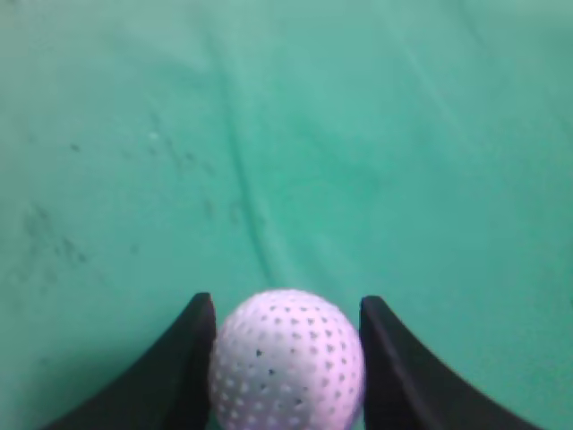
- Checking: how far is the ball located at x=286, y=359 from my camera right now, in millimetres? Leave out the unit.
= 102
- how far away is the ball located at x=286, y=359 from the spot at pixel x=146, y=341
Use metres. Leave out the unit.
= 0.102
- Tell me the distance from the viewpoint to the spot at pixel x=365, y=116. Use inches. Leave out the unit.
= 6.1
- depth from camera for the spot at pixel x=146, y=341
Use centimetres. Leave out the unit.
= 18.3
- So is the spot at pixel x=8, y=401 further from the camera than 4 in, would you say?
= Yes.
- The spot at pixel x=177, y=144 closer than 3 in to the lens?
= No.
